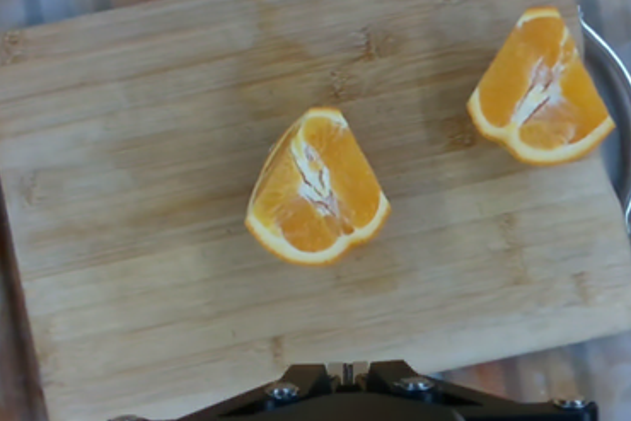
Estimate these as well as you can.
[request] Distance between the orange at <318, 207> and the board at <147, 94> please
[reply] Straight line: 12.3 cm.
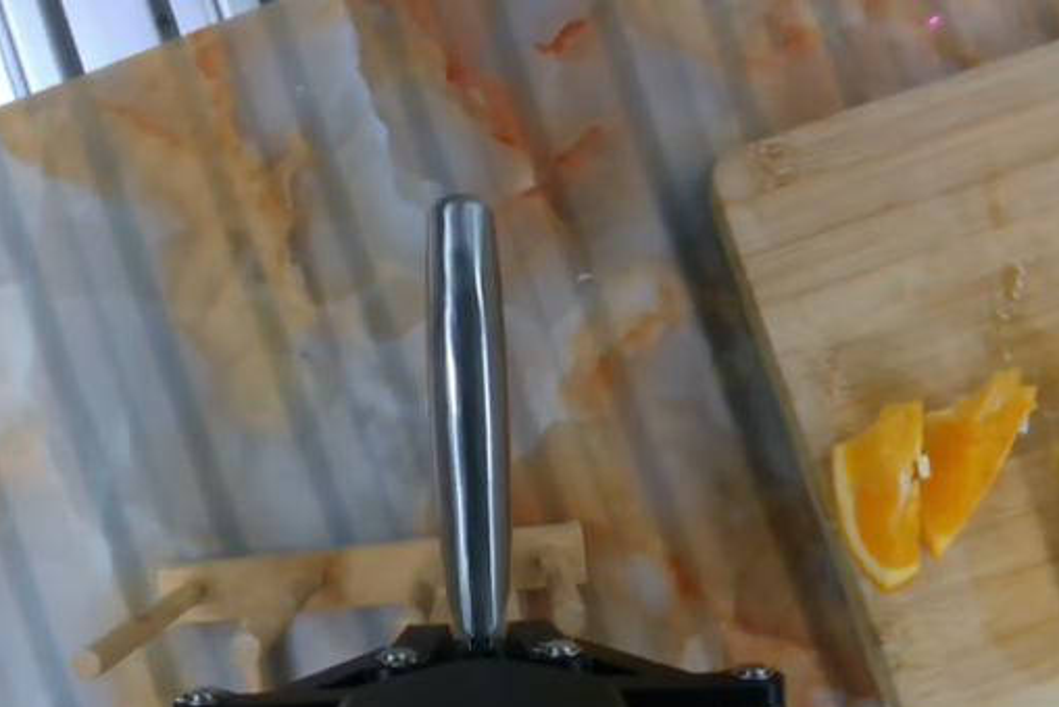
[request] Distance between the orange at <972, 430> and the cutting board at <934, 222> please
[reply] Straight line: 7.9 cm.
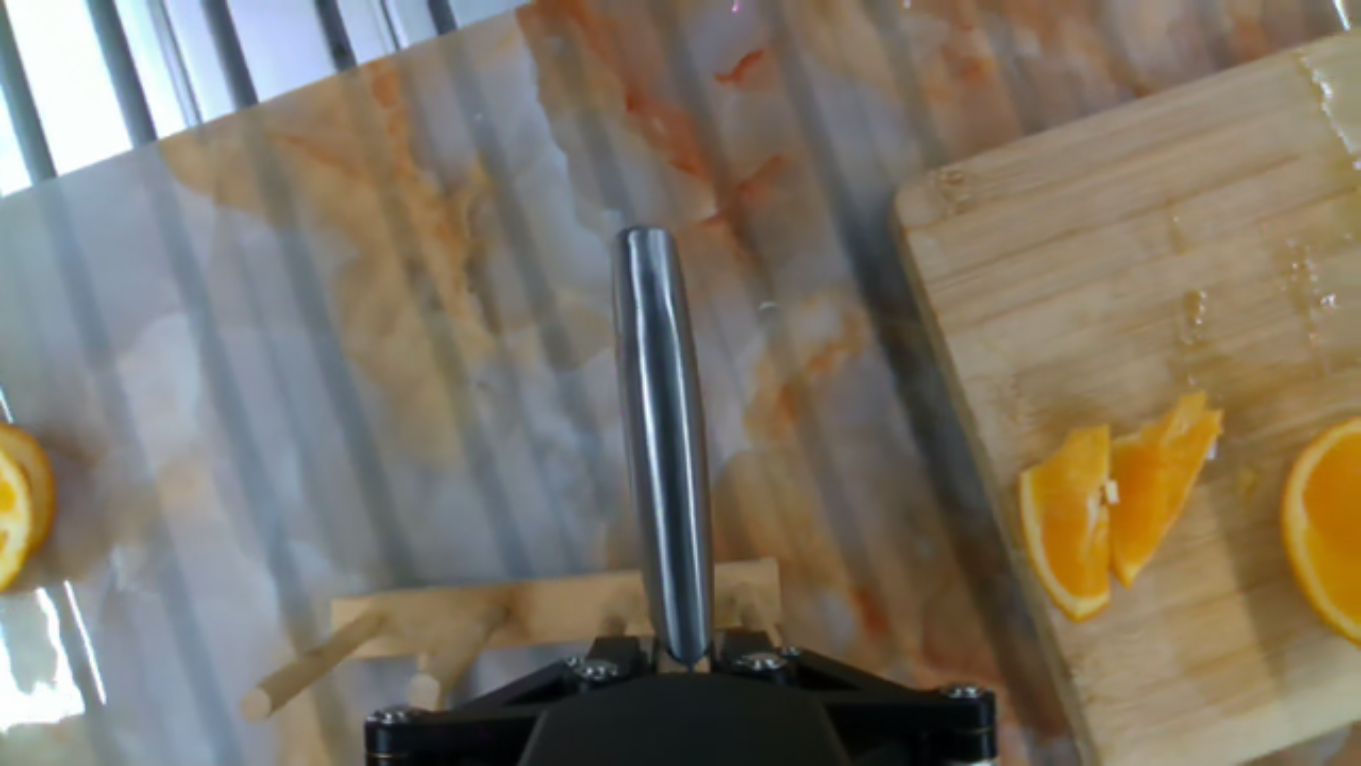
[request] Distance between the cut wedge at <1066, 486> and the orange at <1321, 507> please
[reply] Straight line: 9.3 cm.
